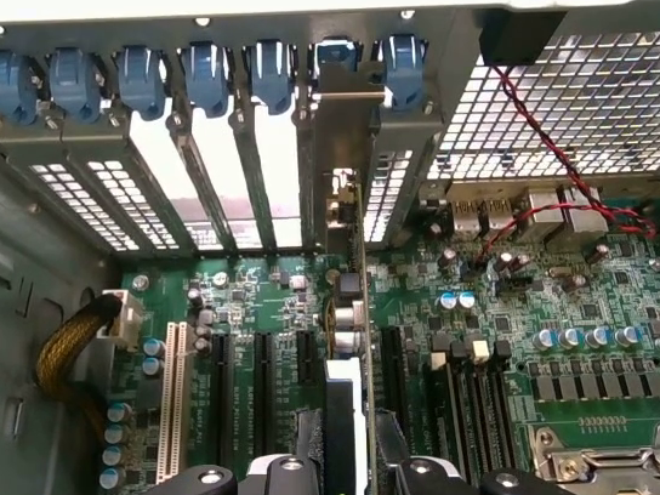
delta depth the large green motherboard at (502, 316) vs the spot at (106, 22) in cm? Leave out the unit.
13

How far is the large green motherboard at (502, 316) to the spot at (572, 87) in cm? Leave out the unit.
12

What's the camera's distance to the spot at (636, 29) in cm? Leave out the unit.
14

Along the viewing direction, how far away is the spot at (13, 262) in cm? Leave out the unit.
17

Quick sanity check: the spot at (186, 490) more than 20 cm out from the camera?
no

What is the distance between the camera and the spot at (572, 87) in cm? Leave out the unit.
17

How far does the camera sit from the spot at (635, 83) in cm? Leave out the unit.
17

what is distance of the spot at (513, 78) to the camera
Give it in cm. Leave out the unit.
17

